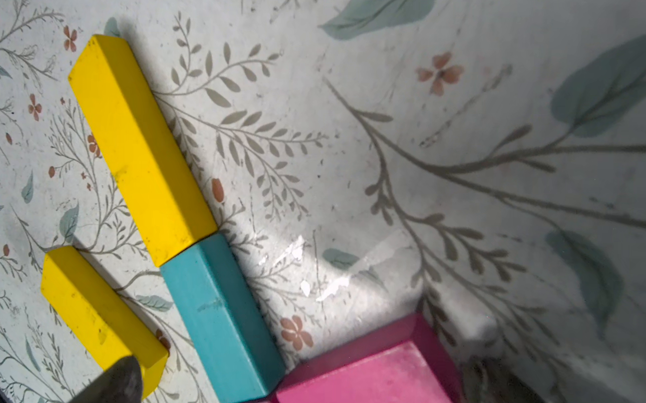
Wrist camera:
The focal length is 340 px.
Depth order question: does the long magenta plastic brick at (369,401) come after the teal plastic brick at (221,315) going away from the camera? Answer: nope
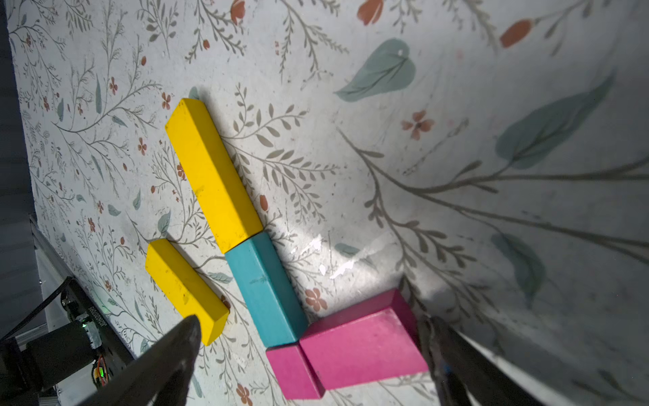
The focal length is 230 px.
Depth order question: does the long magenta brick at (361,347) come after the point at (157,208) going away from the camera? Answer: nope
